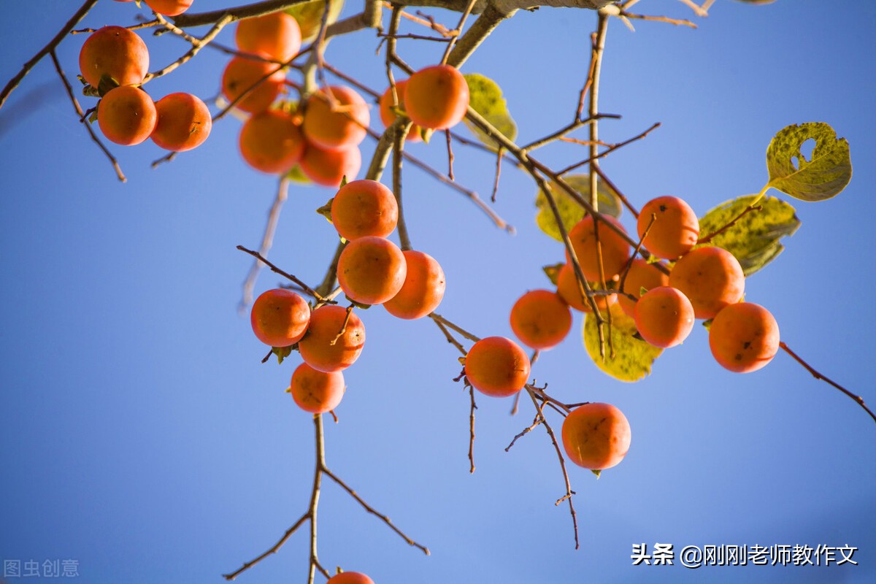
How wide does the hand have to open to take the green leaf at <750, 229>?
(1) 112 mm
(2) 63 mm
(2)
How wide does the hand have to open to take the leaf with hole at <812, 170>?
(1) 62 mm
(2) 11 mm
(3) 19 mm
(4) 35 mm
(1)
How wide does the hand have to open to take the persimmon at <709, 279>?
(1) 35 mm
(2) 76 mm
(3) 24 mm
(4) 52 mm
(4)
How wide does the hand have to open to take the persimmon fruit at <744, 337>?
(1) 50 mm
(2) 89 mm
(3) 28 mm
(1)
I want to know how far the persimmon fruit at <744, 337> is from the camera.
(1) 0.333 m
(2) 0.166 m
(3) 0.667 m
(3)
